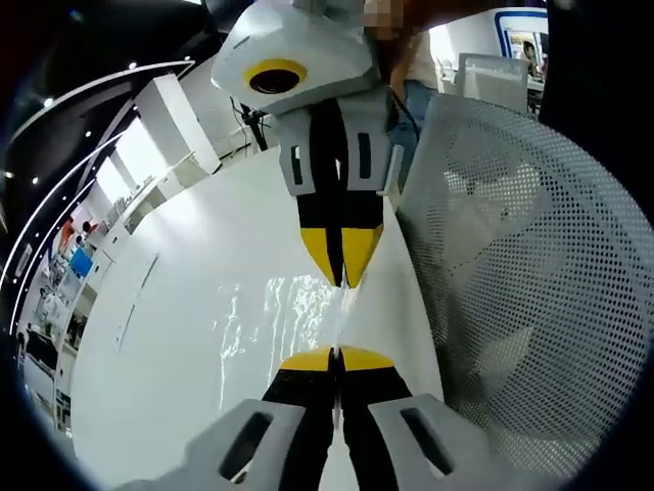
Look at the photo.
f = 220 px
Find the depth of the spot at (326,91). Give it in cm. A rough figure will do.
9
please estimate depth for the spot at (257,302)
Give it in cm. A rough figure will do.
25
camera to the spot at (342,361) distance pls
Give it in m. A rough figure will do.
0.09
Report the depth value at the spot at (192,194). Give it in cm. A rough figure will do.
69
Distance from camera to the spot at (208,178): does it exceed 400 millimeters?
yes
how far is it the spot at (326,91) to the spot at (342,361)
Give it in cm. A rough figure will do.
14
